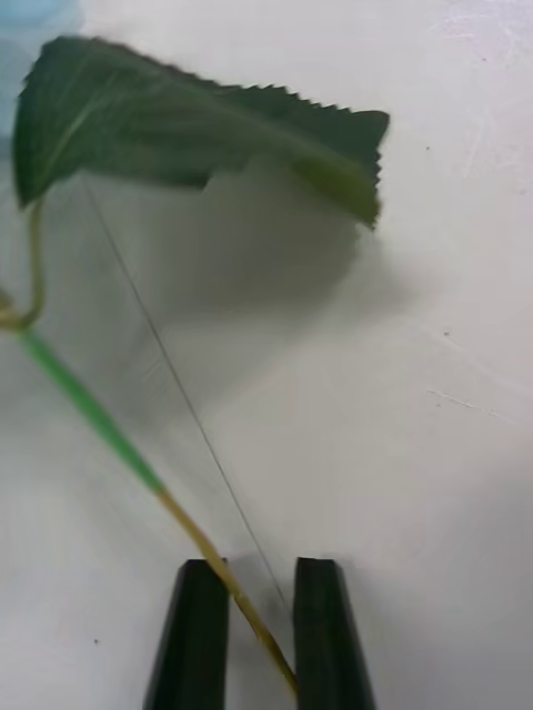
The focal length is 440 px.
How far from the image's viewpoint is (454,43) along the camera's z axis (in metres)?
0.140

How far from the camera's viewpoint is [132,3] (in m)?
0.146

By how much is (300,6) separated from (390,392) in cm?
13.2

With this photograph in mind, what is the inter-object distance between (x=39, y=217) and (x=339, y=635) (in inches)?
5.18

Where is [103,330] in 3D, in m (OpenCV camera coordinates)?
(-0.045, -0.007, 0.121)

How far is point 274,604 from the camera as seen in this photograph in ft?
0.347

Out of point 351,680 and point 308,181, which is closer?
point 351,680

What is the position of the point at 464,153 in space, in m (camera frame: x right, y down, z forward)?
(0.061, -0.062, 0.132)

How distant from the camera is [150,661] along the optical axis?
0.103 meters

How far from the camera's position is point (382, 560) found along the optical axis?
0.353 ft

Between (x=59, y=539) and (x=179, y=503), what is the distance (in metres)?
0.032

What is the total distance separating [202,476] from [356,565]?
4.4cm

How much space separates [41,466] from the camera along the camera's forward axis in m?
0.114

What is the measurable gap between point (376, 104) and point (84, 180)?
0.094 meters

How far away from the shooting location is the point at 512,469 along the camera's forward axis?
0.112 metres

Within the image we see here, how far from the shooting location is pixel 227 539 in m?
0.109

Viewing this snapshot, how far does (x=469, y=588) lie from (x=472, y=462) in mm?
31

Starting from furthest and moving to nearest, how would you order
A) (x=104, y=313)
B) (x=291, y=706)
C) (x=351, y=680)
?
(x=104, y=313), (x=291, y=706), (x=351, y=680)

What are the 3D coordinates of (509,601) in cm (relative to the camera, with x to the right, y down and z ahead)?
(6.0, 6.0, 10.5)

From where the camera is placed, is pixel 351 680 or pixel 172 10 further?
pixel 172 10

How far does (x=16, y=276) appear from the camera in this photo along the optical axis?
124mm

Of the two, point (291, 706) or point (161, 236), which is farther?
point (161, 236)

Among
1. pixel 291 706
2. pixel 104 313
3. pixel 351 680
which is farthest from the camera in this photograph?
pixel 104 313
